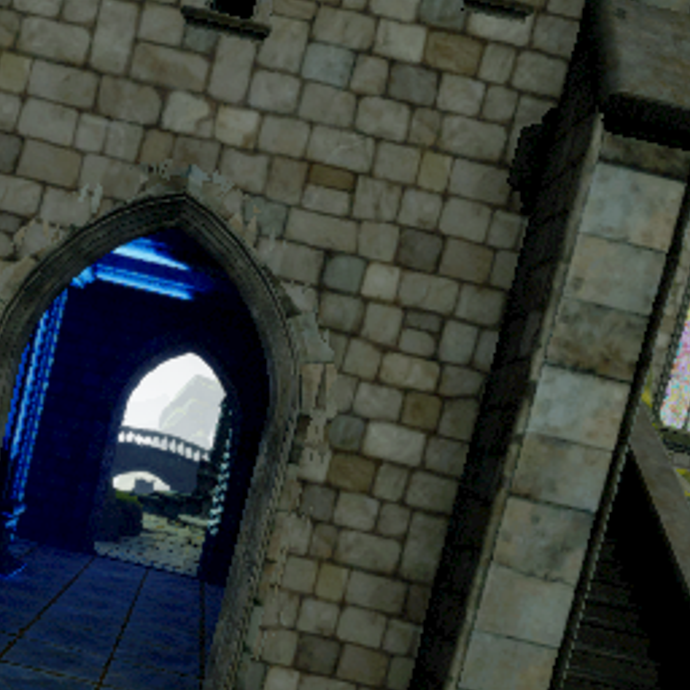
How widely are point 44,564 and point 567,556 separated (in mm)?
11374

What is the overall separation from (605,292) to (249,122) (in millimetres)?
3268

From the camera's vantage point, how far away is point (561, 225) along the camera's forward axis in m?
7.37

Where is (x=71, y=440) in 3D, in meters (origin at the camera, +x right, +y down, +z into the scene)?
(-5.93, 2.05, 17.97)

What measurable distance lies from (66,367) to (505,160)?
1243 centimetres

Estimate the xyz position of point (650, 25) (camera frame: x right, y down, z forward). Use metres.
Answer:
(2.24, -2.34, 7.78)

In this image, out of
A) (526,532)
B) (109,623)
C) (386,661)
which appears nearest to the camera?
(526,532)

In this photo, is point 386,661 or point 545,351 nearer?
point 545,351

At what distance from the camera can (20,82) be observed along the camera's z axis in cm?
765

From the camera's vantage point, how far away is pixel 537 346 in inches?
276

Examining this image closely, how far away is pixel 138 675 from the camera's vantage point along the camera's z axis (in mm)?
9740

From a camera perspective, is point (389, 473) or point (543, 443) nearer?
point (543, 443)

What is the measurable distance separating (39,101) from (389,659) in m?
5.81

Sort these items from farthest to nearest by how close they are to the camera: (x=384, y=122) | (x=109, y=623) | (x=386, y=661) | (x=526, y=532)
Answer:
(x=109, y=623) > (x=384, y=122) > (x=386, y=661) > (x=526, y=532)

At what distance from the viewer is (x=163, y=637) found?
11993 millimetres

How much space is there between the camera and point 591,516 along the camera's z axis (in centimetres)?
695

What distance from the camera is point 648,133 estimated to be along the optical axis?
287 inches

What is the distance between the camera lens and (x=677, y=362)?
54.5 metres

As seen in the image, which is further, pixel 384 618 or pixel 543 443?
pixel 384 618

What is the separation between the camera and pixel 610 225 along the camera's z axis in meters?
7.22

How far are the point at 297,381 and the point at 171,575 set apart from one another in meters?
11.5

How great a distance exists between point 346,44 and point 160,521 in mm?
23642

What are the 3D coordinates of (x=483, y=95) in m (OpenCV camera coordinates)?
(1.09, -2.04, 8.30)
